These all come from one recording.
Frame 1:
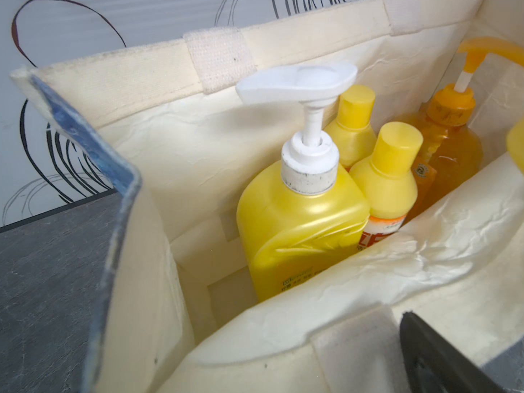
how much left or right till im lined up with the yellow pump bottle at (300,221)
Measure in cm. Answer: right: 0.8
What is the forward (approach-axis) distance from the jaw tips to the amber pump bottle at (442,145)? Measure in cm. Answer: 16.9
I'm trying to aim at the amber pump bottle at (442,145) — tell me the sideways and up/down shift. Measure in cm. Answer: right: 15.4, up: 1.2
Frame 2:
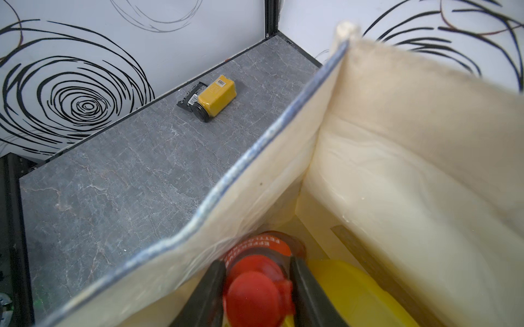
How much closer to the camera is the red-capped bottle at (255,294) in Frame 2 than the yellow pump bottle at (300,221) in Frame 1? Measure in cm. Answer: 8.1
